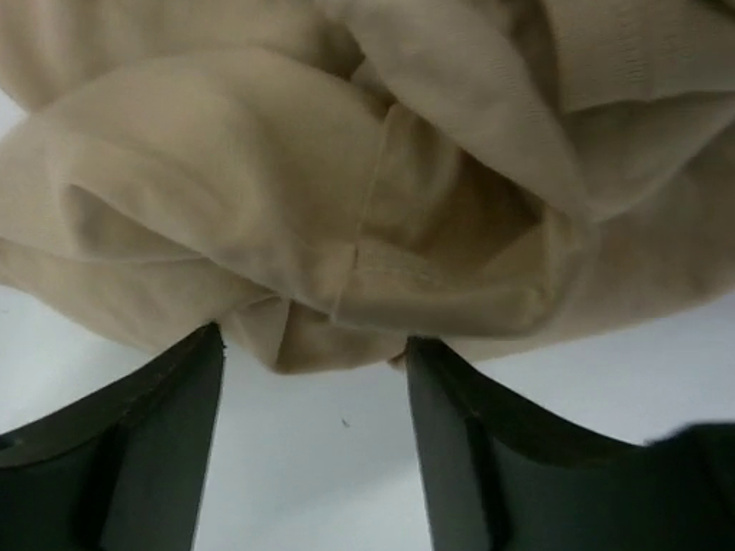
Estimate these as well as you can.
Along the camera's viewing axis, the spot at pixel (348, 459) is 8.4 inches out.
The distance separating the spot at pixel (613, 92) and the spot at pixel (348, 459) is roughly 6.1 inches.
Measured from the camera, the spot at pixel (627, 76) is 4.7 inches away.
The estimated depth of the spot at pixel (269, 13) from the camera is 5.7 inches.
The Euclidean distance from the spot at pixel (269, 13) to the spot at pixel (731, 42) measures 4.2 inches.
The spot at pixel (731, 42) and the spot at pixel (246, 409) differ in depth, and the closer of them is the spot at pixel (731, 42).
A string stretched from the spot at pixel (627, 76) to the spot at pixel (448, 294) would measure 2.4 inches.
